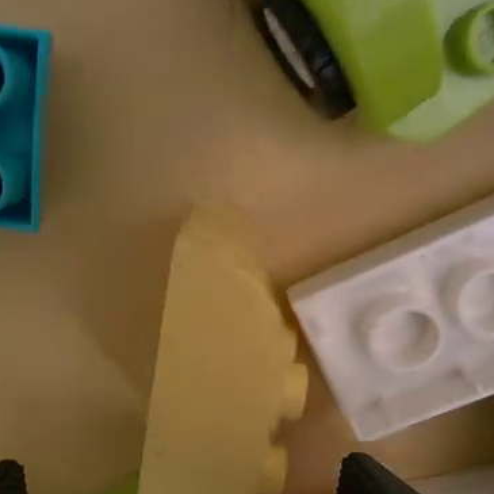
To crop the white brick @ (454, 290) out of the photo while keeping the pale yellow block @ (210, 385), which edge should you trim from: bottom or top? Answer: Top
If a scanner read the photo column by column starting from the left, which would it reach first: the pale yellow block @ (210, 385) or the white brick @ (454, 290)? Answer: The pale yellow block
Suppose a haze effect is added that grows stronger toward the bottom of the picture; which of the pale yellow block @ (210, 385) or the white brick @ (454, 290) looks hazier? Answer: The pale yellow block
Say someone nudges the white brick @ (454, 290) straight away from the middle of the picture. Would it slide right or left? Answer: Right
